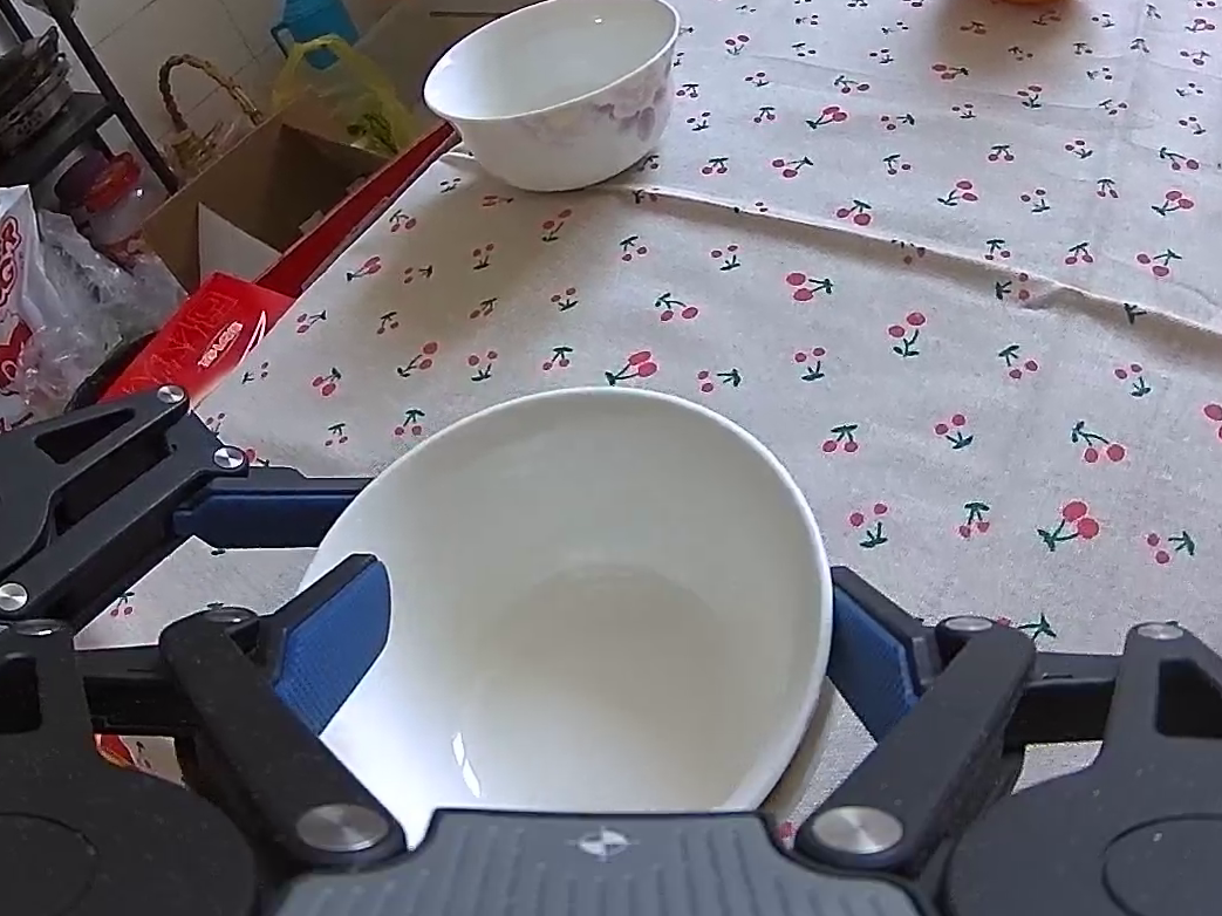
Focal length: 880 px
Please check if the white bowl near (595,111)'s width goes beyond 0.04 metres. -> Yep
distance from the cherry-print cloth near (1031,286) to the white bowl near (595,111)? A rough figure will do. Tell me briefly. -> Approximately 0.17 metres.
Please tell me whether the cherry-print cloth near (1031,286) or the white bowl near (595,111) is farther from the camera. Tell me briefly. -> It would be the white bowl.
